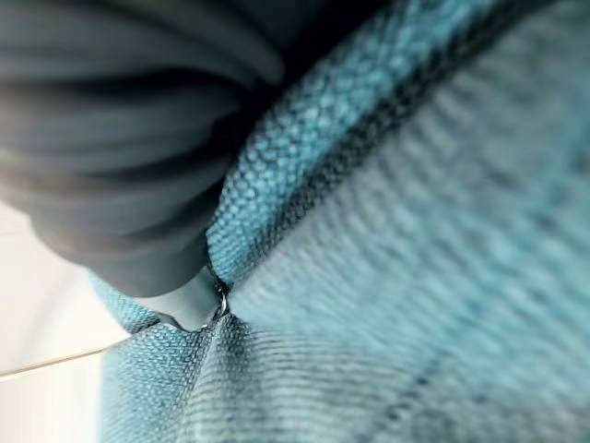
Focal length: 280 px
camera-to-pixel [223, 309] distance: 78 millimeters
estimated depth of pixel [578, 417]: 31 millimeters
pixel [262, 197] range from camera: 53 millimeters
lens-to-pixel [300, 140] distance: 46 millimeters
